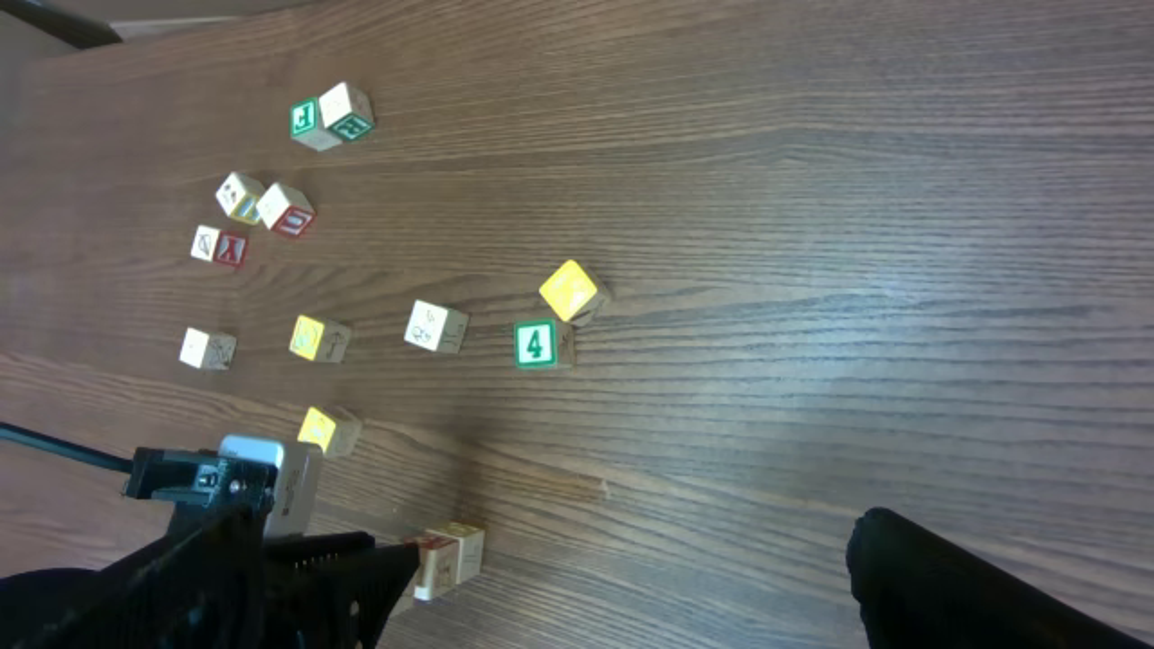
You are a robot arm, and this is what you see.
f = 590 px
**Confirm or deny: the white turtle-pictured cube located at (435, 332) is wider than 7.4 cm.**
no

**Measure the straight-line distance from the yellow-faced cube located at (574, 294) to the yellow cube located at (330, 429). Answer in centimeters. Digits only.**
21.7

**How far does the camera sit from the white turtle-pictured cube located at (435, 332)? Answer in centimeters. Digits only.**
41.0

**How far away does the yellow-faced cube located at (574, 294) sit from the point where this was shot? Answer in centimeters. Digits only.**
36.9

